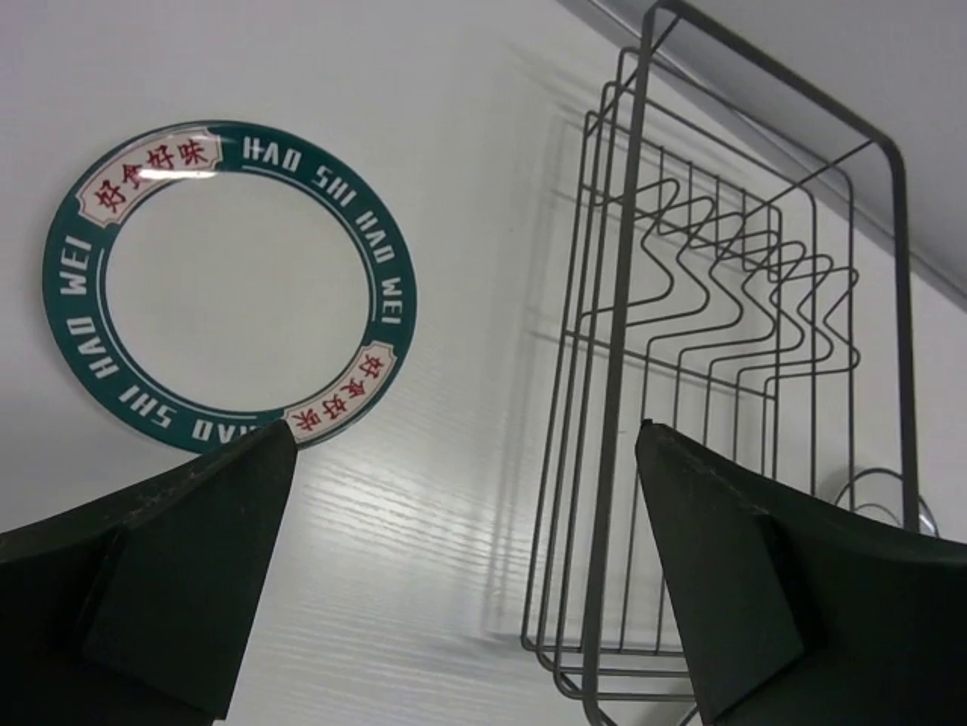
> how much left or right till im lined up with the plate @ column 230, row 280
left: 5.1 inches
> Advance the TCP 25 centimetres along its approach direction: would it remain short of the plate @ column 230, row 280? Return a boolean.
false
